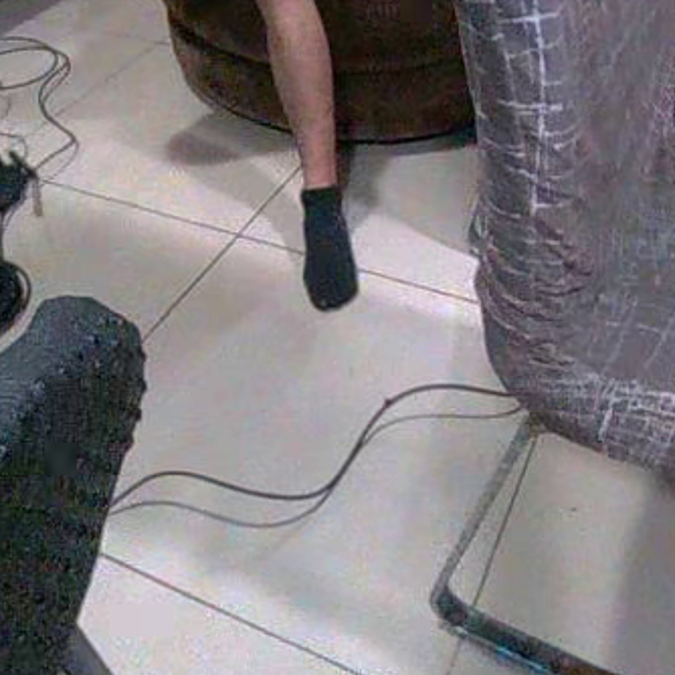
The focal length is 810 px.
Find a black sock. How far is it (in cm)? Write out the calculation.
Location: (324, 243)
Edge pixels: (329, 186), (332, 310)
Size in the image = sqrt((332 - 329)^2 + (310 - 186)^2) = 124 px
Physical size ≈ 19.9 cm
Distance = focal length * physical size / size in the image = 810 * 19.9 / 124 = 130.0 cm
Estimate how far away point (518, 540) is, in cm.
93.4
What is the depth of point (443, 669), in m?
0.828
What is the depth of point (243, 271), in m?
1.287
